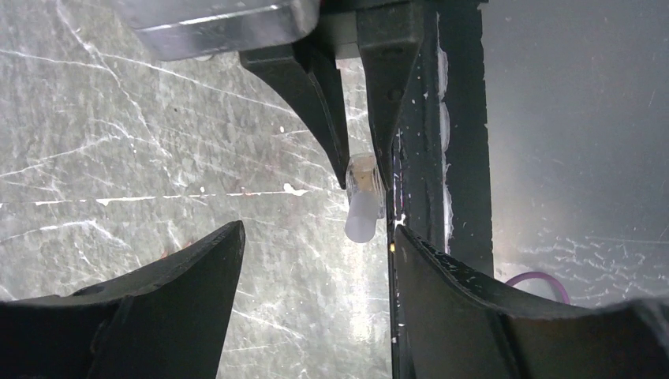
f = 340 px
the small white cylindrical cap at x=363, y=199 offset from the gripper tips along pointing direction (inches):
1.4
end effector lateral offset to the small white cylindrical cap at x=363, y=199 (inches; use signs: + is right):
+0.9
